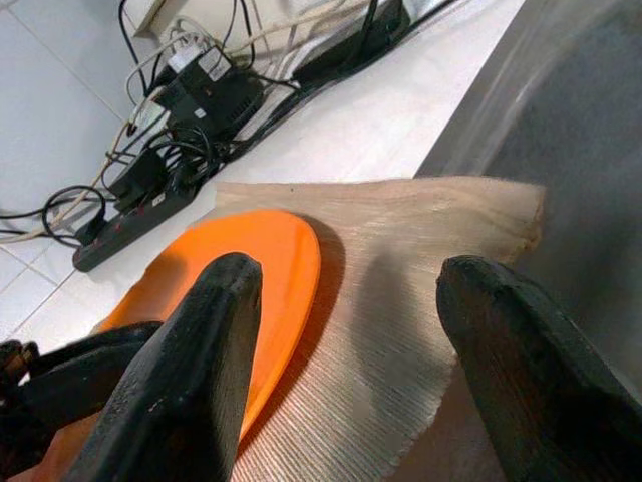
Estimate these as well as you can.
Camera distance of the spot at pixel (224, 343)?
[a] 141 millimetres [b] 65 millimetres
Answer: [b] 65 millimetres
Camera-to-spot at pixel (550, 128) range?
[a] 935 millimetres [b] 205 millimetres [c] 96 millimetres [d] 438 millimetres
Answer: [b] 205 millimetres
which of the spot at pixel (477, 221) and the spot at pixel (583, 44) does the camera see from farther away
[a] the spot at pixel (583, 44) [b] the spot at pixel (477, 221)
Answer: [a] the spot at pixel (583, 44)
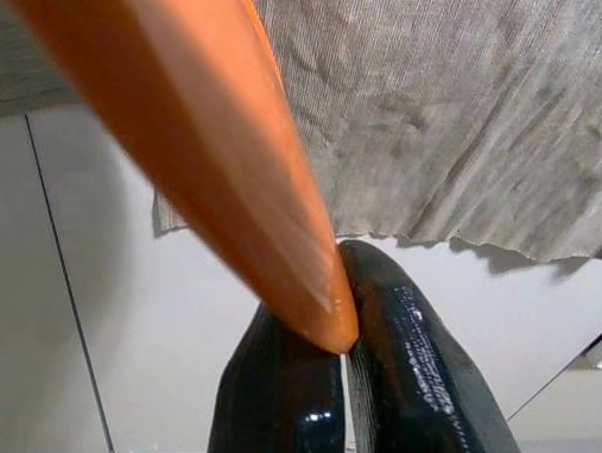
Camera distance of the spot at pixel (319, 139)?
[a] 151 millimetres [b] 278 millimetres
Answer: [b] 278 millimetres
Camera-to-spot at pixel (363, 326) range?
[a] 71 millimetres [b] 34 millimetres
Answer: [a] 71 millimetres
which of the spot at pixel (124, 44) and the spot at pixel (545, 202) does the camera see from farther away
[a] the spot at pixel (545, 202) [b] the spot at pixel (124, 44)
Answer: [a] the spot at pixel (545, 202)
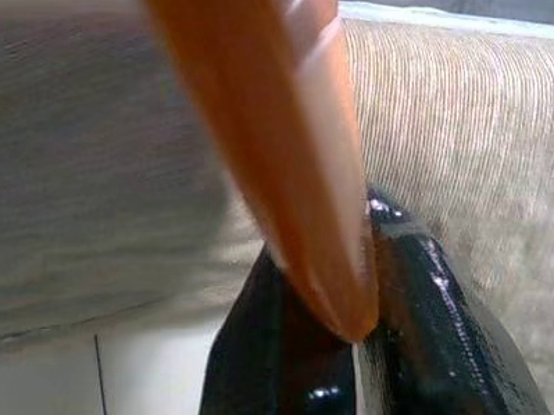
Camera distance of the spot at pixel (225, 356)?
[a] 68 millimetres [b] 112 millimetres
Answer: [a] 68 millimetres
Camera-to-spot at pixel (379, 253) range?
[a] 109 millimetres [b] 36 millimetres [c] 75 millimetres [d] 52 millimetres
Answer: [c] 75 millimetres
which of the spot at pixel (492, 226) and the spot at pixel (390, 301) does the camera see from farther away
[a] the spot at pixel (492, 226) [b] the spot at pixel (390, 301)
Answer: [a] the spot at pixel (492, 226)
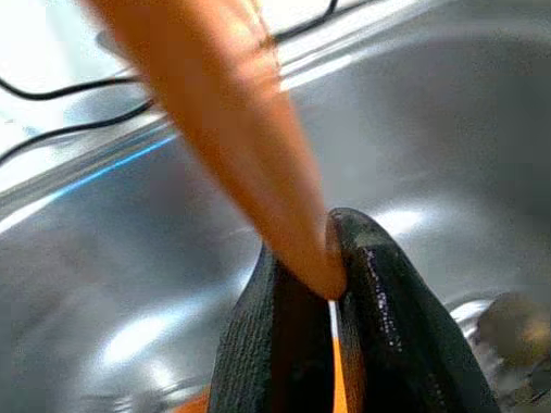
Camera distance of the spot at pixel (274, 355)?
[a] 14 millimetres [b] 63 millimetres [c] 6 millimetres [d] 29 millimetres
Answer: [b] 63 millimetres
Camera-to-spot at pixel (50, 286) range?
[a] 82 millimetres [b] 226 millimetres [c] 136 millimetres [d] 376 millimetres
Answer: [d] 376 millimetres
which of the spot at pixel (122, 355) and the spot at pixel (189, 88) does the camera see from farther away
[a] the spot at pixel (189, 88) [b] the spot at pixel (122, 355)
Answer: [b] the spot at pixel (122, 355)
